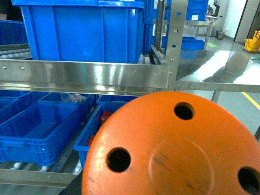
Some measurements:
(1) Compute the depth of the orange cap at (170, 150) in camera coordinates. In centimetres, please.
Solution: 6.7 cm
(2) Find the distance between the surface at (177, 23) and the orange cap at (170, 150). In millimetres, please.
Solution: 547 mm
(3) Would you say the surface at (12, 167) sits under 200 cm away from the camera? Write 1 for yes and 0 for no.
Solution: 1
